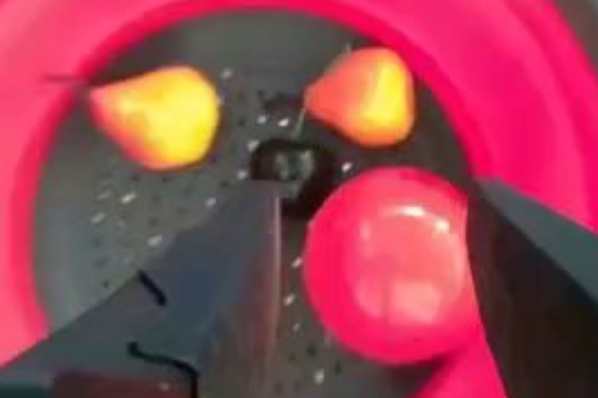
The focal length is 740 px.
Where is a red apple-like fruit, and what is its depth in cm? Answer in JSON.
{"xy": [390, 270], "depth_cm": 19.6}
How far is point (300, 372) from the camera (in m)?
0.218
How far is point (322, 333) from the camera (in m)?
0.218
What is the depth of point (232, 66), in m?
0.241
